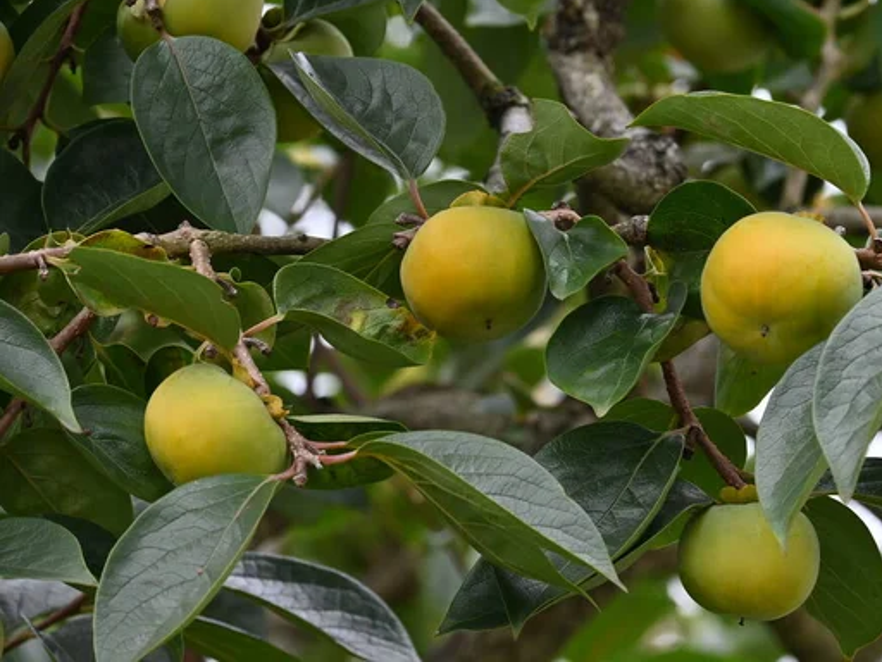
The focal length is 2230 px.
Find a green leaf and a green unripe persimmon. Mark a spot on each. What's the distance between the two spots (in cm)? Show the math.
Green leaf: at (496, 500), depth ≈ 78.0 cm
Green unripe persimmon: at (777, 285), depth ≈ 81.4 cm
Difference across the image ≈ 12.7 cm
Depth difference = 81.4 - 78.0 = 3.4 cm
Total distance = √(difference across the image² + depth difference²) = √(12.7² + 3.4²) = 13.1 cm
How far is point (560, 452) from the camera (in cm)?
90.6
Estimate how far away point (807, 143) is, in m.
0.841
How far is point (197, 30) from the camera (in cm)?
98.5
